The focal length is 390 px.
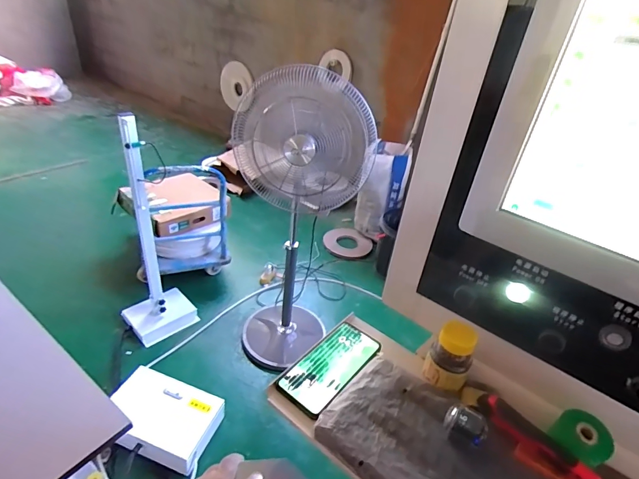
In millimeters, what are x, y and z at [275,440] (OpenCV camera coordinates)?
(-176, 805, 1527)

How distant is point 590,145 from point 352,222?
238.6 cm

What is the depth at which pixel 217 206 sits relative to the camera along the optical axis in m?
2.046

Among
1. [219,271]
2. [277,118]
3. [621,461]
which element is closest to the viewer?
[621,461]

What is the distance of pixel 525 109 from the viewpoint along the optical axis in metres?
0.414

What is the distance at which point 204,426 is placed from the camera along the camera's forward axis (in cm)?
146.5

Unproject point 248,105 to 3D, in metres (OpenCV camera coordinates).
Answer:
(-0.230, -0.432, 1.258)

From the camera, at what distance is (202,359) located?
181.8 centimetres

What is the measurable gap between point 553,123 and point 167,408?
1.595 meters

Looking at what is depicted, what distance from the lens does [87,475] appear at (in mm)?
1271

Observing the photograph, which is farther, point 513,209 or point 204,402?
point 204,402

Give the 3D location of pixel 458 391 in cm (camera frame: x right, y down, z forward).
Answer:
(19.5, 21.5, 53.8)

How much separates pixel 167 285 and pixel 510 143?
77.12 inches

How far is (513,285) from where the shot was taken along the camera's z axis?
0.490 m

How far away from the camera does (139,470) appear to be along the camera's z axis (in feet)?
4.551

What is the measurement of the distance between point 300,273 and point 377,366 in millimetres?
1751

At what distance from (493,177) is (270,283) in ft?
6.218

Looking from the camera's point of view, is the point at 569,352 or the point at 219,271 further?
the point at 219,271

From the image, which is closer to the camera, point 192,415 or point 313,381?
point 313,381

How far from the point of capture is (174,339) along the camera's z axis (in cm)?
187.6

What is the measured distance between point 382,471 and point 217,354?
1544 millimetres

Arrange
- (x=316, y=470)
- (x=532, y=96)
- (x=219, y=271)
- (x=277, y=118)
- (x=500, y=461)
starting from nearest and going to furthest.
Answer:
1. (x=532, y=96)
2. (x=500, y=461)
3. (x=277, y=118)
4. (x=316, y=470)
5. (x=219, y=271)

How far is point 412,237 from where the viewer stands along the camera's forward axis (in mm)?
555
